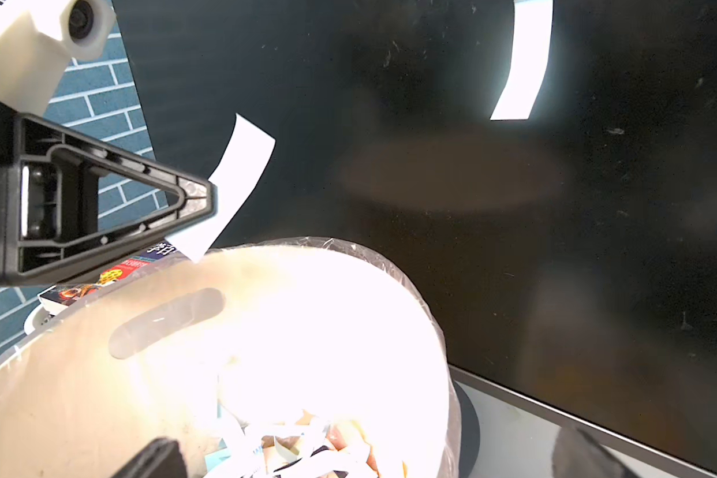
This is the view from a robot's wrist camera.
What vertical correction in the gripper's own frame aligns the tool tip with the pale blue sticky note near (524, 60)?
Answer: The gripper's vertical error to the pale blue sticky note near (524, 60), expressed in its own frame, is 66 mm up.
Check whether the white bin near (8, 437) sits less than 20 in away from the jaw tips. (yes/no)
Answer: yes
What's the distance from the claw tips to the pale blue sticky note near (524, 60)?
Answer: The gap between the jaw tips and the pale blue sticky note near (524, 60) is about 215 mm.
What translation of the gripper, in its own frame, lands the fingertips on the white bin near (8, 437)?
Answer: Measured from the fingertips in gripper coordinates, the white bin near (8, 437) lies 205 mm left, 118 mm down and 87 mm forward.
